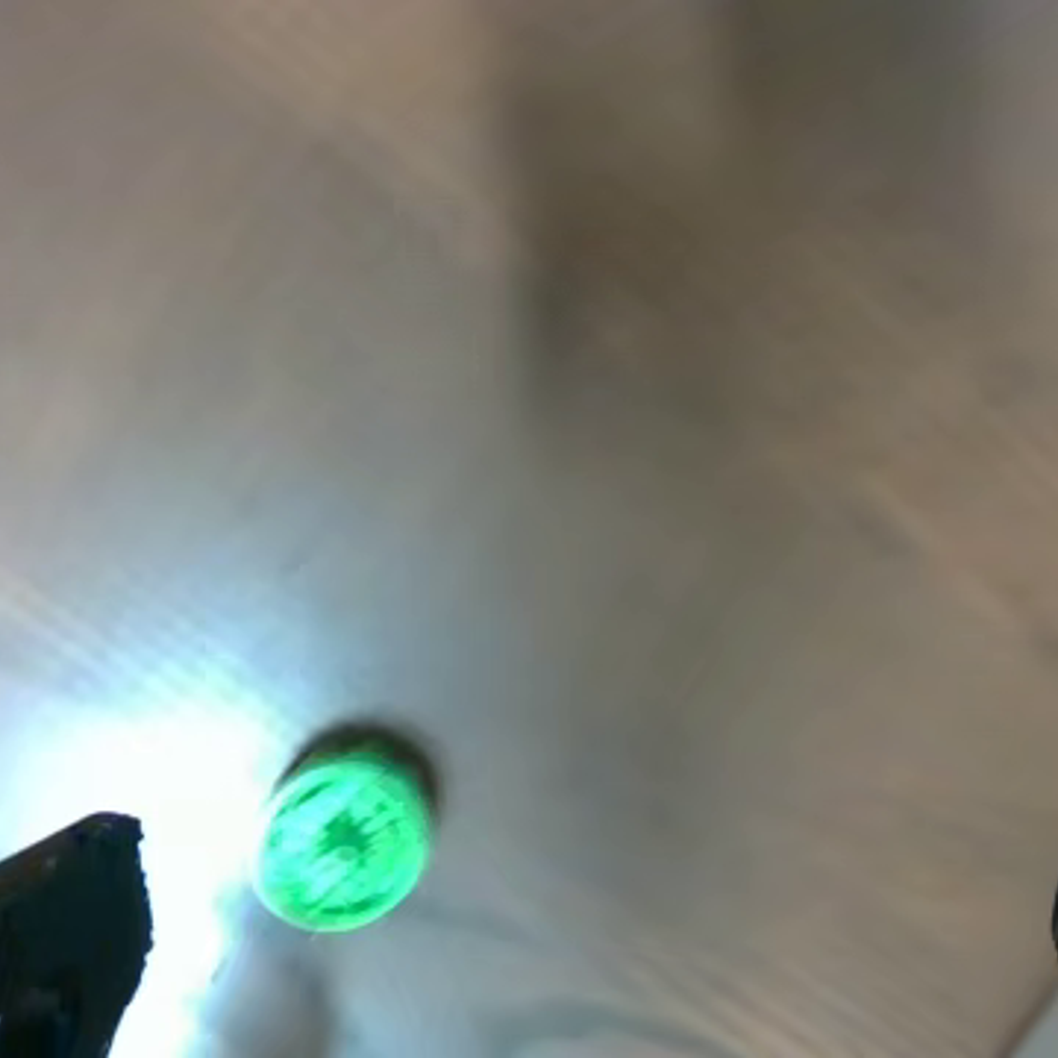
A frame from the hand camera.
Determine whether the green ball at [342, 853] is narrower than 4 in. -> yes
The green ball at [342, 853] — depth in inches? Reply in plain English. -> I'd estimate 11.5 in.
